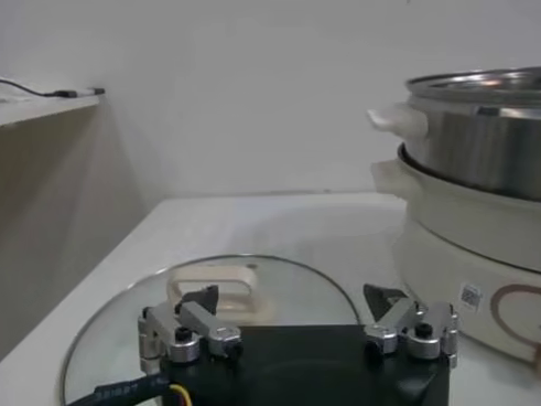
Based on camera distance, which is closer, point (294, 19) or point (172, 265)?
point (172, 265)

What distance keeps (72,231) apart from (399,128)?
73.5 cm

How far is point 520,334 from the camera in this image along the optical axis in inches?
11.19

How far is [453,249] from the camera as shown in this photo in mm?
316

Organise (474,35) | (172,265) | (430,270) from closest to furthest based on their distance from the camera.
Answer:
(430,270) < (172,265) < (474,35)

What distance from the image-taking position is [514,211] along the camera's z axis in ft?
0.854

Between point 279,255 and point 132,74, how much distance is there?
17.06 inches

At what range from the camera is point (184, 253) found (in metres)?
0.520

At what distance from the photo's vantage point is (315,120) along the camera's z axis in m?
0.657

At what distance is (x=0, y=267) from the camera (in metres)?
0.847

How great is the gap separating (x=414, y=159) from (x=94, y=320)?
1.219 feet

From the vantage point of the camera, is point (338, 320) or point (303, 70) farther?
point (303, 70)

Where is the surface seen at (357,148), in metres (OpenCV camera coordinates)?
(0.160, -0.100, 0.666)

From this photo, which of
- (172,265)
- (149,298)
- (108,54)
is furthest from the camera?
(108,54)

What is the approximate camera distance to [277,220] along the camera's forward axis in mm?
605

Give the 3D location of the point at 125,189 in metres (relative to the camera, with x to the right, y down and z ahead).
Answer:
(-0.299, -0.028, 0.744)

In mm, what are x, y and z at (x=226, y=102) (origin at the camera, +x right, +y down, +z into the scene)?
(-80, -183, 661)

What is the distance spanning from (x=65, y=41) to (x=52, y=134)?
0.584 feet

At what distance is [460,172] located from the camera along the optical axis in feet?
0.946

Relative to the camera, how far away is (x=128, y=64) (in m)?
0.653

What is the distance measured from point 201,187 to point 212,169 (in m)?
0.044

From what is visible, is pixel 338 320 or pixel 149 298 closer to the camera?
pixel 338 320

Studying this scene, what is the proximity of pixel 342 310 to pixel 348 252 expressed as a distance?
13.0 cm
